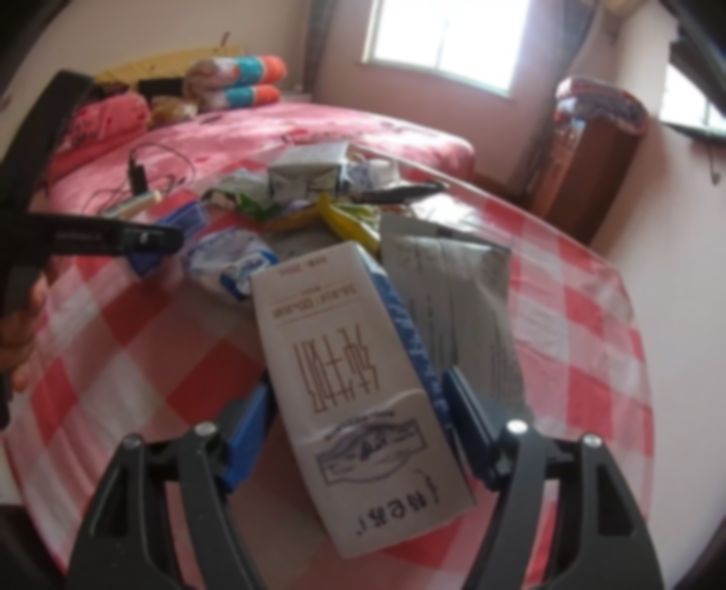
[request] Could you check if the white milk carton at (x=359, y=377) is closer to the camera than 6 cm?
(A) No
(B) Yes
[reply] (A) No
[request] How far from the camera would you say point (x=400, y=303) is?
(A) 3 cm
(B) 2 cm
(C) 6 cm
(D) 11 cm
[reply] (D) 11 cm
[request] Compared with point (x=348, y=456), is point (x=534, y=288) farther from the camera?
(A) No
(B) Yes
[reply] (B) Yes
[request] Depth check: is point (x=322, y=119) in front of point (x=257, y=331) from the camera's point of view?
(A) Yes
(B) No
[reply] (B) No
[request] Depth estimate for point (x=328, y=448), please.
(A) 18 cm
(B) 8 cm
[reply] (B) 8 cm
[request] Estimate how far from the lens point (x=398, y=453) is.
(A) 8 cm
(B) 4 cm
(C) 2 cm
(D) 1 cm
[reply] (A) 8 cm
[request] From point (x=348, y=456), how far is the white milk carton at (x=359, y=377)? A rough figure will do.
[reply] 3 cm
